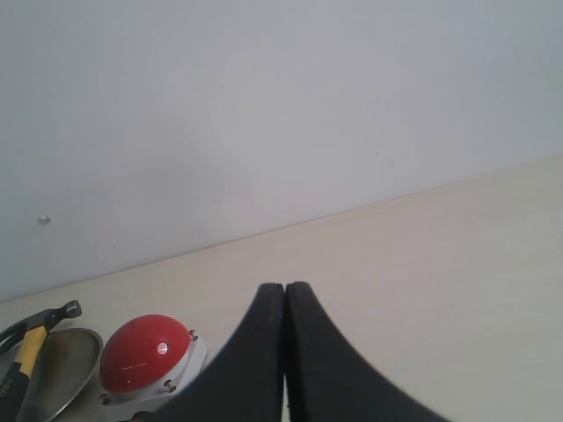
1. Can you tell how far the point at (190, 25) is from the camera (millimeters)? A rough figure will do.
595 millimetres
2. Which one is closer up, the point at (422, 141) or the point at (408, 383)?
the point at (408, 383)
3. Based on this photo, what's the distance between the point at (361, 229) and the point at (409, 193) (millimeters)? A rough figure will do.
116 millimetres
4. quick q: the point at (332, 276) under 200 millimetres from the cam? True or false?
false
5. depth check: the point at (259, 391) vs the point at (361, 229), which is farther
the point at (361, 229)
